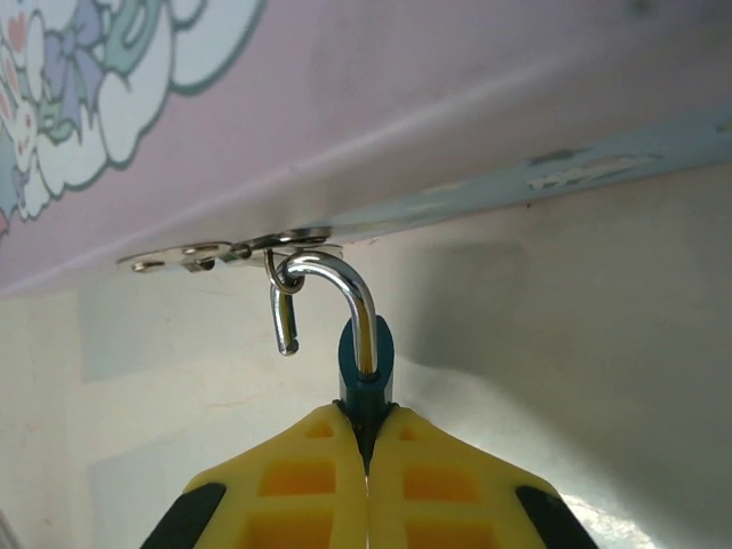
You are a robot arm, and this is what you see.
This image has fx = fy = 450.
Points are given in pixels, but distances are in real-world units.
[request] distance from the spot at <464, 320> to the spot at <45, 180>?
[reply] Somewhere around 3.4 in.
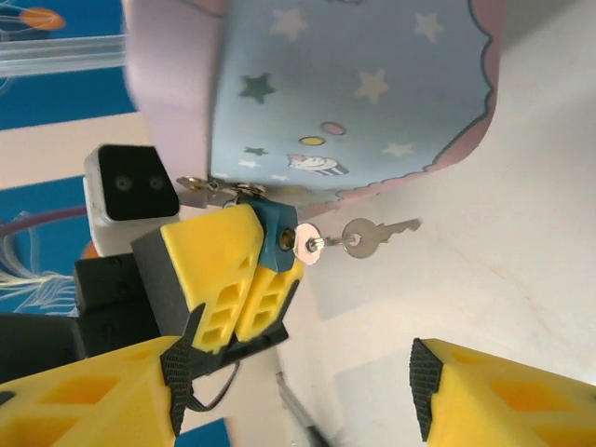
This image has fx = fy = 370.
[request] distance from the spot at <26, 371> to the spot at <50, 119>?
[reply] Somewhere around 26.1 in.
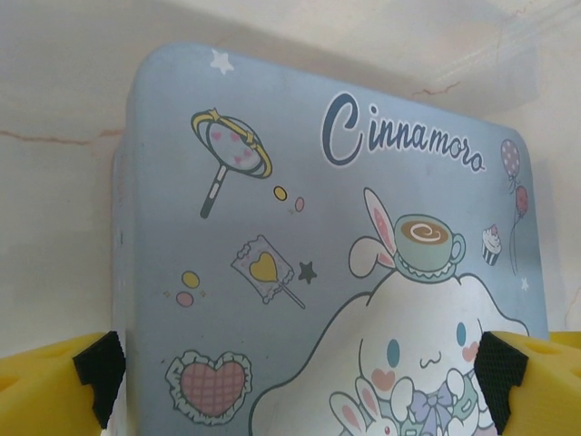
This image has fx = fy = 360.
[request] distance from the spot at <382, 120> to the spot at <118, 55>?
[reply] Somewhere around 4.4 in.
